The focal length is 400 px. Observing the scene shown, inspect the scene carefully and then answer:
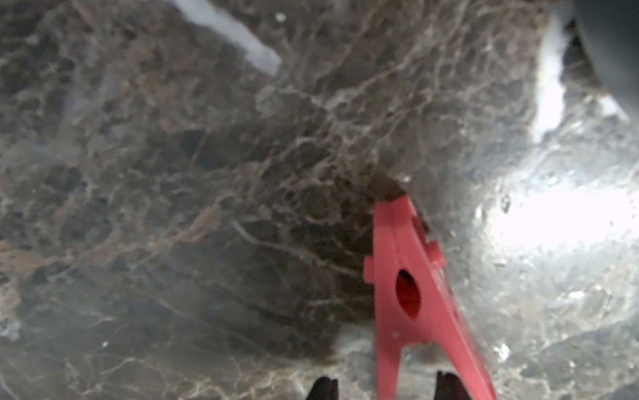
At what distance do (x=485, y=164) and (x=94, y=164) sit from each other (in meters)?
0.082

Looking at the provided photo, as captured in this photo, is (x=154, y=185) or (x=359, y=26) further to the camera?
(x=154, y=185)

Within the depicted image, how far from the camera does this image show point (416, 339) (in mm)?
81

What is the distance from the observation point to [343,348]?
0.345 ft

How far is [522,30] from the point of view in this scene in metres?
0.069

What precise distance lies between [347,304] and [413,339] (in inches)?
0.87

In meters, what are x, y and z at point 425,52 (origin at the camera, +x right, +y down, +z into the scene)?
(0.020, -0.026, 0.073)

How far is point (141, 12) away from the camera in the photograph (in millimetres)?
78

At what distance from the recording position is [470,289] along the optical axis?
0.306 feet

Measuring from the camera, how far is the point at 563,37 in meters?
0.068

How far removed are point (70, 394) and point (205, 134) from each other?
8.2 cm

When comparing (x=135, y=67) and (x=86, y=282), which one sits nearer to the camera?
(x=135, y=67)

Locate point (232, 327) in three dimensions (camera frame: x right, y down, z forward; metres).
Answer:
(-0.020, 0.029, 0.107)

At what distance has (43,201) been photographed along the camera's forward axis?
9.8cm

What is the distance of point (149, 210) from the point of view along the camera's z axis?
0.096 meters

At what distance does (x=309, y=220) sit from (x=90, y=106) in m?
0.049

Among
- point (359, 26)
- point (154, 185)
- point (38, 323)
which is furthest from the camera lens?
point (38, 323)
